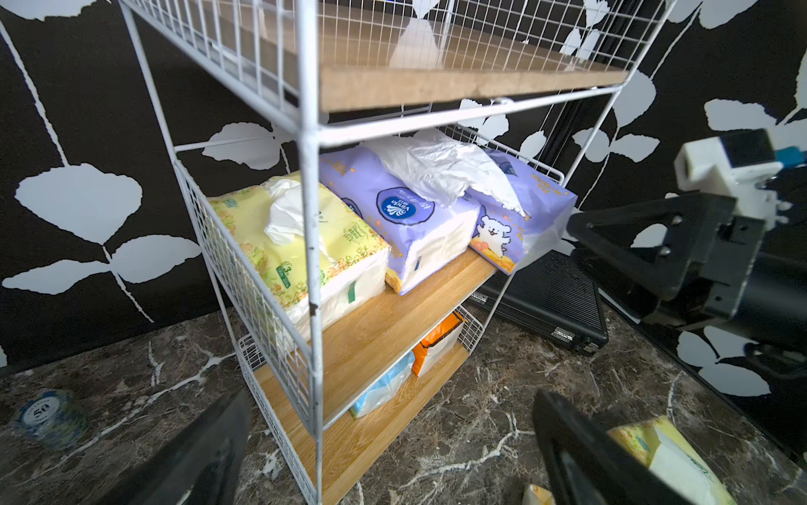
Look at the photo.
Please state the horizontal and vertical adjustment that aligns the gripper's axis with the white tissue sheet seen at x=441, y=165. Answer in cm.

right by 3.6 cm / up by 3.9 cm

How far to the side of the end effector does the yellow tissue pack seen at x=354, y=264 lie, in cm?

left by 2.9 cm

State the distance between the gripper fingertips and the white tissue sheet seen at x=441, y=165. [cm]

17.4 cm

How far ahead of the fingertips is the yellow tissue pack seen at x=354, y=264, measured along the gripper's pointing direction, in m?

0.105 m

